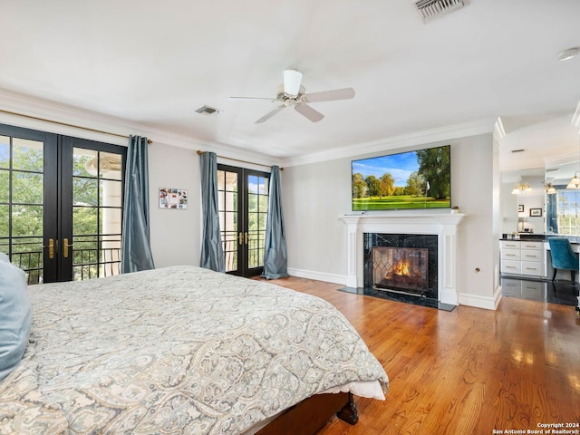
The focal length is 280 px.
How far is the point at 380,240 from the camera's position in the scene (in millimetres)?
4723

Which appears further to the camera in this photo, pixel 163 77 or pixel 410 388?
pixel 163 77

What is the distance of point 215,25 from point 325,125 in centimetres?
226

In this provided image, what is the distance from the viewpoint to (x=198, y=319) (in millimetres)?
1396

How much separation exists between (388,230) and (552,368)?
8.54 feet

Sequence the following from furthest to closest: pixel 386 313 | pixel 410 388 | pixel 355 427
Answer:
pixel 386 313
pixel 410 388
pixel 355 427

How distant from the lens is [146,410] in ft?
2.91

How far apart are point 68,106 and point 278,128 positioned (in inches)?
101

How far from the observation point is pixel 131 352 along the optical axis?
3.47 ft

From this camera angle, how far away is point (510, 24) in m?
1.92

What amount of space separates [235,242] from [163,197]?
1645 millimetres

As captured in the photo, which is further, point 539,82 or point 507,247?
point 507,247

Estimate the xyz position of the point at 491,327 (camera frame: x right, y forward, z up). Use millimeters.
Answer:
(2263, 3131, -1236)

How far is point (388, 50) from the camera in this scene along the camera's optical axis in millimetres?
2211

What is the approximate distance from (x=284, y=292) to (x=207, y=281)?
71 centimetres

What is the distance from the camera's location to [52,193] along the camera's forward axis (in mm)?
3193

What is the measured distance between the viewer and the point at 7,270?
45.5 inches

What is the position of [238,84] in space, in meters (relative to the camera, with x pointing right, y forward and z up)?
(-0.51, 2.75, 1.31)

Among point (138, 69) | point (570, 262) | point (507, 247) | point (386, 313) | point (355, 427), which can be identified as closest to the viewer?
point (355, 427)

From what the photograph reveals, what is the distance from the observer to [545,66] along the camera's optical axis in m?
2.43

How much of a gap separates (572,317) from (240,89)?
4717 mm

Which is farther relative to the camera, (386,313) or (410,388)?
(386,313)

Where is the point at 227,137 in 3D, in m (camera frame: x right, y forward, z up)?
(-1.01, 4.52, 1.30)
